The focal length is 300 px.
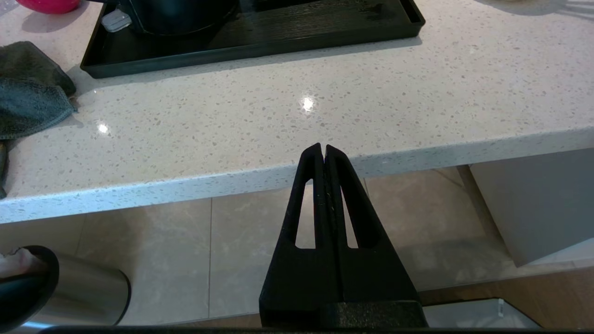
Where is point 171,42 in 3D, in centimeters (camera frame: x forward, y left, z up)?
(33.6, 14.4, 14.4)

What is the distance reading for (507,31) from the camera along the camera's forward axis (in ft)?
1.052

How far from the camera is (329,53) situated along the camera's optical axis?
1.054 ft

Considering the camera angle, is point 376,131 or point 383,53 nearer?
point 376,131

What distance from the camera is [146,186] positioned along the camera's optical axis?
0.256 m

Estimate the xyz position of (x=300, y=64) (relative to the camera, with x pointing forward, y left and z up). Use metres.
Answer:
(0.317, -0.002, 0.112)

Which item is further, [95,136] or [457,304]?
[457,304]

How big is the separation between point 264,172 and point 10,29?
370mm

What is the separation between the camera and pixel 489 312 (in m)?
0.721

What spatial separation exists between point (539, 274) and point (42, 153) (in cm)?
129.5

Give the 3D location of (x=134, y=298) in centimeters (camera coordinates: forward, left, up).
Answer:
(102.7, 56.8, -44.3)

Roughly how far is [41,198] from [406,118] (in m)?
0.332

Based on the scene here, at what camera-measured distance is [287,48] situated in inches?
12.43

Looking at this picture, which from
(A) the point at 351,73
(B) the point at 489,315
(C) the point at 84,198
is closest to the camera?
(C) the point at 84,198

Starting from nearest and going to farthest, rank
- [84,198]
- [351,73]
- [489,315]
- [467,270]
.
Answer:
[84,198], [351,73], [489,315], [467,270]

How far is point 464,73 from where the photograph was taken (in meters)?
0.298

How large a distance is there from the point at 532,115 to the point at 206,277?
3.364ft

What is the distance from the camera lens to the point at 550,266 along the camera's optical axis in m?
0.988

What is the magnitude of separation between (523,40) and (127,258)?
48.92 inches

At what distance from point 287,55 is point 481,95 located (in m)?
0.194

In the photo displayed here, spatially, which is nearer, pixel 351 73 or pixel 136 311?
pixel 351 73

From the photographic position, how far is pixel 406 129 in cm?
27.1

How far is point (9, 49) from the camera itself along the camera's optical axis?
0.304 meters
